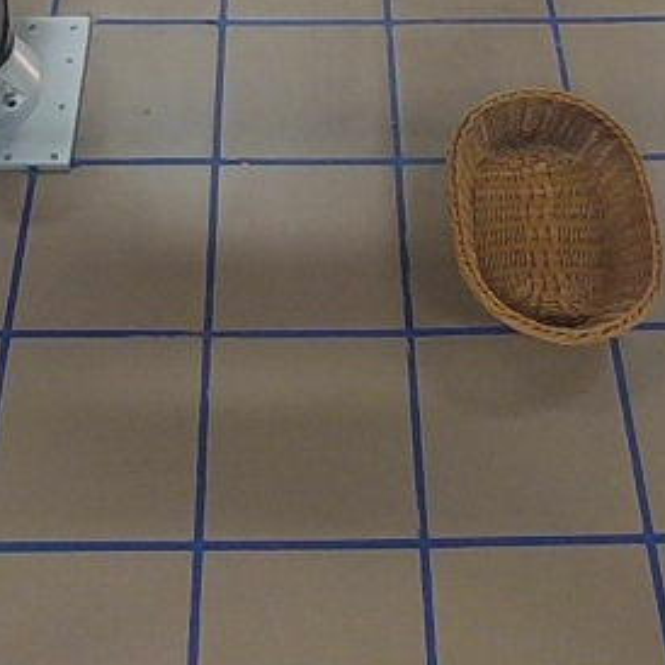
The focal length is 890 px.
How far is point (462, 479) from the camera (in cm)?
97.8
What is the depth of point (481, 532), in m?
0.95
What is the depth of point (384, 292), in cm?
108.9
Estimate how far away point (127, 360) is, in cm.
105.2
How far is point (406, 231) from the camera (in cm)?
113.0
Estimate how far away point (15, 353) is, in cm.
105.5
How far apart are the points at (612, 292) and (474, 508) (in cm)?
30.4
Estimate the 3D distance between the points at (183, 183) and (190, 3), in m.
0.31
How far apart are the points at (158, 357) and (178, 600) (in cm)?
26.7
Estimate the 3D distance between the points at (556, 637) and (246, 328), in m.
0.47
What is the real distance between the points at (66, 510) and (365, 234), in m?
0.47
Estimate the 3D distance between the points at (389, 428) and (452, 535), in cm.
13.0
